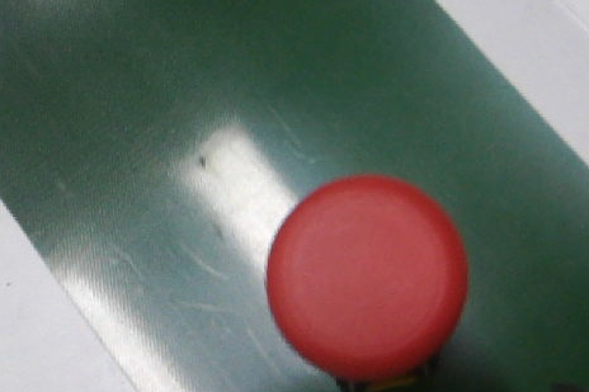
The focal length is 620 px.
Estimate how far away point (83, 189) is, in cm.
19.6
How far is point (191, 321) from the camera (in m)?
0.189
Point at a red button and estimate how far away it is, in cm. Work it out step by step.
Pixel: (368, 270)
Opposite edges: (307, 358), (428, 196)
Size in the image = sqrt((428 - 307)**2 + (358 - 196)**2) = 202 px
True size ~ 3.4 cm
Depth = focal length * true size / size in the image = 620 * 3.4 / 202 = 10.4 cm
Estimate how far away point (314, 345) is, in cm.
10.0
